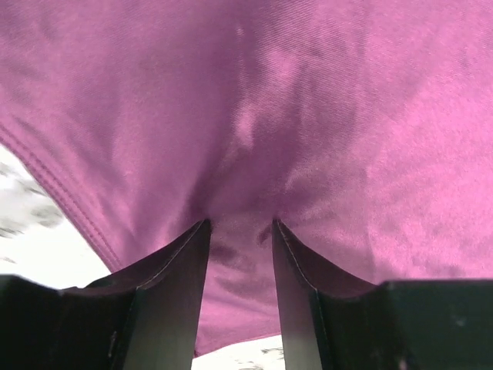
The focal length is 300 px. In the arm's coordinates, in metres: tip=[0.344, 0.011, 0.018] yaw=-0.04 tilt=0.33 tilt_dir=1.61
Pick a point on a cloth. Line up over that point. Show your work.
Cloth: pixel (334, 117)
Where the gripper would land: (235, 222)
Offset right in the picture ≈ 0.041 m
Offset up in the picture ≈ 0.056 m
Picture right, in the arm's axes = (cos(yaw), sin(yaw)) = (cos(-0.04), sin(-0.04)) = (0.999, -0.040)
Picture up, in the arm's axes = (-sin(yaw), cos(yaw)) = (0.040, 0.999)
Move = offset right * picture right + offset up * picture up = 0.041 * (0.999, -0.040) + 0.056 * (0.040, 0.999) = (0.043, 0.054) m
Goal = tip + move = (0.344, 0.011) + (0.043, 0.054) = (0.387, 0.065) m
Distance to move = sqrt(0.043^2 + 0.054^2) = 0.069 m
Lined up to begin with (within 0.02 m)? 0.069 >= 0.02, so no
